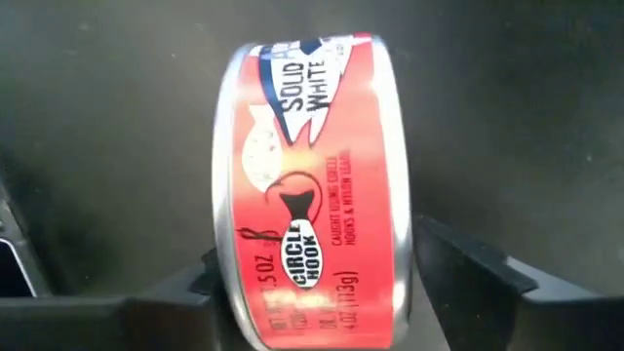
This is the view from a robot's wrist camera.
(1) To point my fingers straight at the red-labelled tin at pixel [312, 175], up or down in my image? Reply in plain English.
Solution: Up, in the camera frame.
